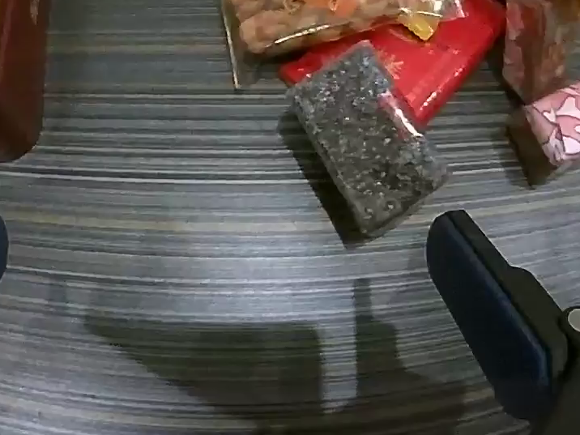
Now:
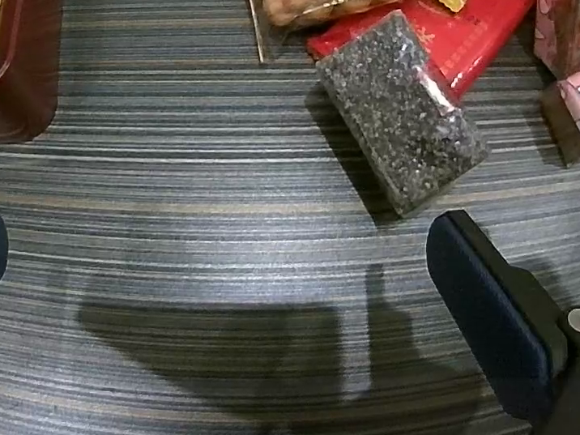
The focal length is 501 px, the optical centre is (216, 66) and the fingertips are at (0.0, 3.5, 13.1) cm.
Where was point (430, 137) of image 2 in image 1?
[394, 162]
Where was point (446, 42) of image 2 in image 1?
[414, 69]
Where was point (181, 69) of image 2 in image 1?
[160, 93]
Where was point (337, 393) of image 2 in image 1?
[319, 401]
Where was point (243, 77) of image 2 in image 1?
[219, 102]
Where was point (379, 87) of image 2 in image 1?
[346, 113]
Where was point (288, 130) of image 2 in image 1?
[261, 153]
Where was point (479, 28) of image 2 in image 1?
[448, 55]
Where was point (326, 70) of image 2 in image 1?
[296, 97]
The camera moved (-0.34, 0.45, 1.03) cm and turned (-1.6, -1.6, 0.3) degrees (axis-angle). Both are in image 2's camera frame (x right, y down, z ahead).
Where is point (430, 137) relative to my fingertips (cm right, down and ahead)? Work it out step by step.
In image 1: (394, 162)
Lens distortion: too large to triangulate
Estimated depth ≈ 14.7 cm
Right of the camera ≈ 6.8 cm
Down from the camera ≈ 2.3 cm
From the fingertips = (right, down, depth) − fingertips = (6.8, 2.3, 14.7) − (0.0, 3.5, 13.1) = (6.8, -1.2, 1.6) cm
Is that point where the fingertips would close? no
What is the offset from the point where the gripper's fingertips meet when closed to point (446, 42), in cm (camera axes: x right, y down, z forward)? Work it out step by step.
In image 1: (414, 69)
Lens distortion: too large to triangulate
Estimated depth ≈ 18.2 cm
Right of the camera ≈ 9.1 cm
Down from the camera ≈ -0.9 cm
From the fingertips = (right, down, depth) − fingertips = (9.1, -0.9, 18.2) − (0.0, 3.5, 13.1) = (9.1, -4.4, 5.1) cm
Is that point where the fingertips would close? no
